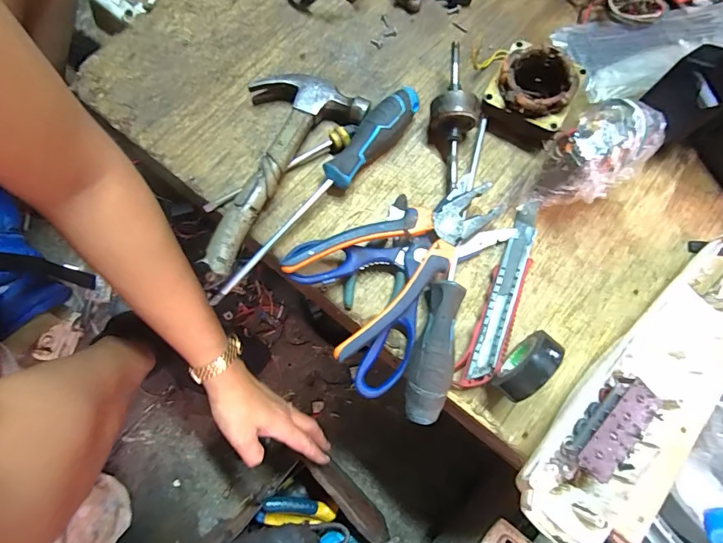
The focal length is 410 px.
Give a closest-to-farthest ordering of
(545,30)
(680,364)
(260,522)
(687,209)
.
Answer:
(680,364), (687,209), (545,30), (260,522)

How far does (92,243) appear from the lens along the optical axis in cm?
33.4

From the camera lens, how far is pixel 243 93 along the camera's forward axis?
16.00 inches

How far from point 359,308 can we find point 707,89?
0.33 metres

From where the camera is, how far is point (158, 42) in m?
0.42

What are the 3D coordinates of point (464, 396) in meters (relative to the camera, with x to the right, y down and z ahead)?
(0.084, 0.103, 0.341)

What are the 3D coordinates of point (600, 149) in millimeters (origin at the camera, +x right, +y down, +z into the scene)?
(181, -92, 313)

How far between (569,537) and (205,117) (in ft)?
1.49

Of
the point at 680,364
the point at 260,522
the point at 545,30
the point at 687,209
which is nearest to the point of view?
the point at 680,364

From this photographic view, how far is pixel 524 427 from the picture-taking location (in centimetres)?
33.6

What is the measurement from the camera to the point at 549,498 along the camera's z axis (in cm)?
30.5

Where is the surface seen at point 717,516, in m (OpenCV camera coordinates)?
(0.256, 0.176, 0.298)

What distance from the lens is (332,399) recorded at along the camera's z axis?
2.119 feet

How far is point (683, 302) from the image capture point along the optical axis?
1.180 ft

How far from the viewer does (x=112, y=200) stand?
328 mm

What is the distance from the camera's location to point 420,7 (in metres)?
0.43

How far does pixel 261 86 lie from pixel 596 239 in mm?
339

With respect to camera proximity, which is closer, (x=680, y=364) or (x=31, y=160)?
(x=31, y=160)

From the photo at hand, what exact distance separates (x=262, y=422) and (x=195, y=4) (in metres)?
0.44

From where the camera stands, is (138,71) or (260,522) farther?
(260,522)

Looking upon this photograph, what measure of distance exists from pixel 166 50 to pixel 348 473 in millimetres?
587

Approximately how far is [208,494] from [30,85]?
56.2 centimetres

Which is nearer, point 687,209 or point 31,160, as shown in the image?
point 31,160
